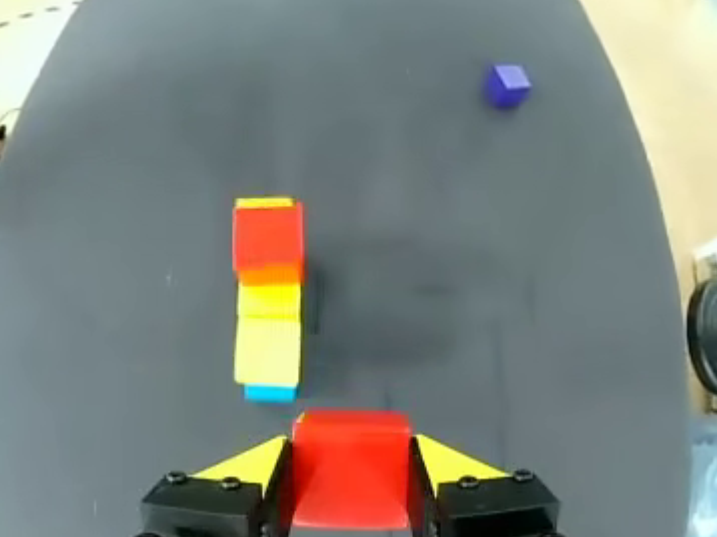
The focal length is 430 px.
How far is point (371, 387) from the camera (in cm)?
28.3
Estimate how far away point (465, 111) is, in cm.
35.7
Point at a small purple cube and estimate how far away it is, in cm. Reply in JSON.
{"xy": [505, 81], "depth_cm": 34.0}
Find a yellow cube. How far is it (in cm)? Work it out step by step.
Location: (269, 343)
Edges: (265, 386), (270, 320)
Apparent size = sqrt((270 - 265)^2 + (386 - 320)^2) = 66 px
Actual size: about 3.1 cm
Depth = focal length * actual size / apparent size = 430 * 3.1 / 66 = 20.2 cm
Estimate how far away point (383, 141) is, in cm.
33.7
